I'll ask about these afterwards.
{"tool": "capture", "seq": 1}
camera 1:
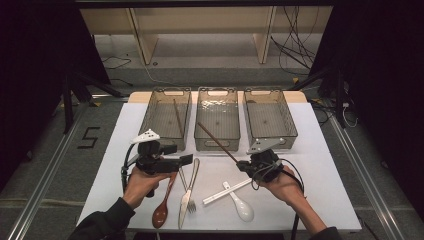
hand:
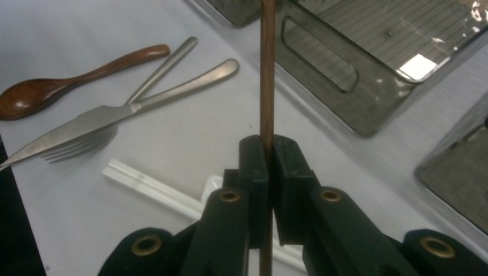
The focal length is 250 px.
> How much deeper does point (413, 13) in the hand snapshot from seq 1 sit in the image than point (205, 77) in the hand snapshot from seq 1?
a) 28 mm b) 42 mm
b) 42 mm
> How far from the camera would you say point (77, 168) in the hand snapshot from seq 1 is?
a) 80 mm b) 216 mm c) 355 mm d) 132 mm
b) 216 mm
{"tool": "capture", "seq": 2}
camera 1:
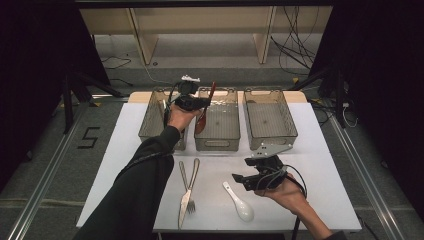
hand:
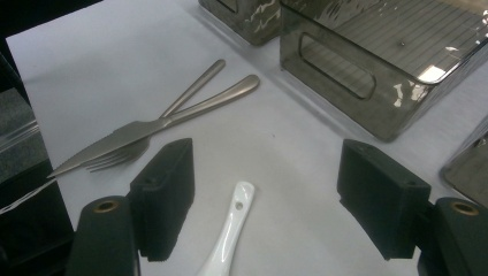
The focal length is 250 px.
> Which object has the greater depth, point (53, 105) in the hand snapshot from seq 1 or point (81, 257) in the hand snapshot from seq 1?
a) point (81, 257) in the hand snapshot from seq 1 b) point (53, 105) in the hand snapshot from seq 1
b) point (53, 105) in the hand snapshot from seq 1
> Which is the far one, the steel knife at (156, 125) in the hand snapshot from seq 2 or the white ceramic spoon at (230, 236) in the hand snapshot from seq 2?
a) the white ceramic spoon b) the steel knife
b) the steel knife
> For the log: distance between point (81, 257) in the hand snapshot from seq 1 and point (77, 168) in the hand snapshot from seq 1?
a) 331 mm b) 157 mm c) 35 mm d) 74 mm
d) 74 mm
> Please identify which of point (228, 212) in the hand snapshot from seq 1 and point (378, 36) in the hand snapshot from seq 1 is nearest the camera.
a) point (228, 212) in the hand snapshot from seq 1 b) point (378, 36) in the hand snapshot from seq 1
a) point (228, 212) in the hand snapshot from seq 1
